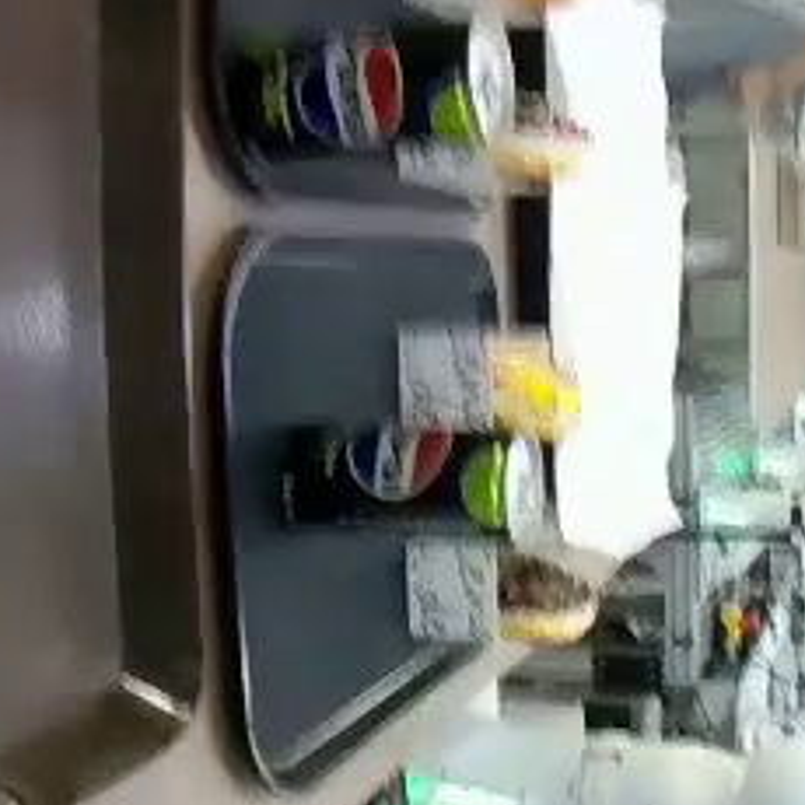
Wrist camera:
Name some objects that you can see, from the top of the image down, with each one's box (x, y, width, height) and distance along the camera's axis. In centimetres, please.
black soda can: [220, 21, 294, 137], 47.1 cm
dark gray tray: [220, 234, 277, 554], 62.2 cm
white paper label card: [399, 326, 98, 104], 68.0 cm
white paper label card: [406, 539, 94, 105], 70.7 cm

